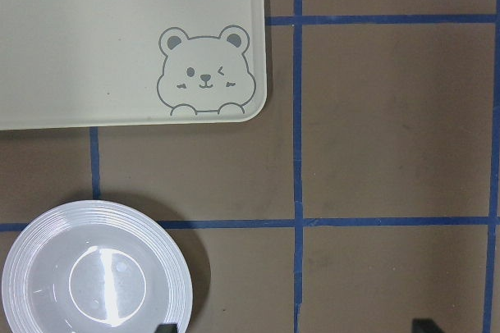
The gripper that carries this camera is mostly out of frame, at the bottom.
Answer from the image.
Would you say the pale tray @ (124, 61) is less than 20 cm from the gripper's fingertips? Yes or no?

No.

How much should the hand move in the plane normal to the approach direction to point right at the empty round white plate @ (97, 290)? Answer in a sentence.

Move the gripper 22 cm to the left and 10 cm down.

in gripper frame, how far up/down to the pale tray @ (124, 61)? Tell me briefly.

Shift 18 cm up.

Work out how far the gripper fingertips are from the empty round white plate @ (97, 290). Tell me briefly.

That's about 38 cm.

